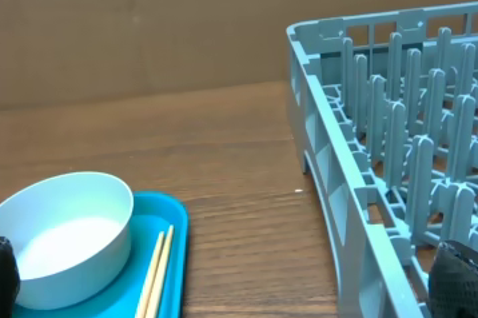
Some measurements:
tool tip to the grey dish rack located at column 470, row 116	301 mm
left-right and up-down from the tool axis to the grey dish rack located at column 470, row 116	right by 187 mm, down by 74 mm
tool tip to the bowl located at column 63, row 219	319 mm
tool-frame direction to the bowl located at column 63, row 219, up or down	down
